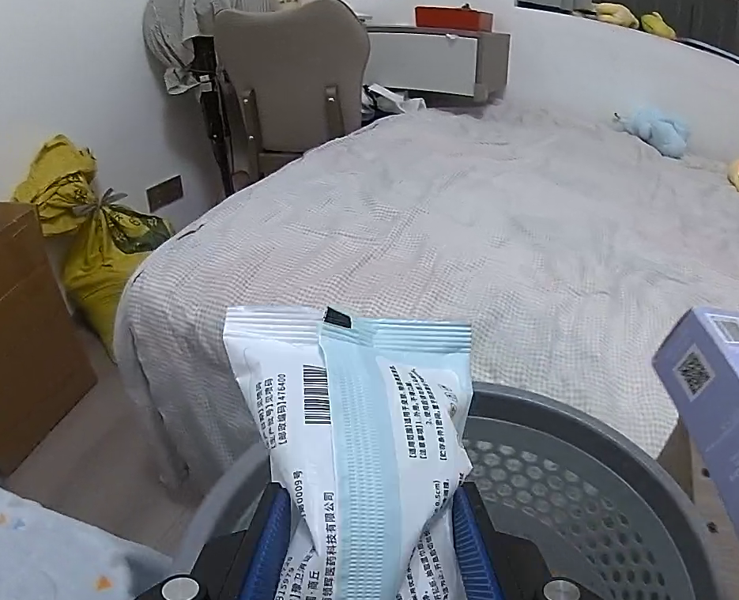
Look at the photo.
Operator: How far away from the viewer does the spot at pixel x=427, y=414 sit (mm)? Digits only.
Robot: 121
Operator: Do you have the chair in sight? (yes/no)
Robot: Yes.
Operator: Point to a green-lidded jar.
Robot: Not visible.
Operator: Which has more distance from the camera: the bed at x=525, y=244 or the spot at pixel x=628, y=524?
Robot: bed at x=525, y=244
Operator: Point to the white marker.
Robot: No white marker in view.
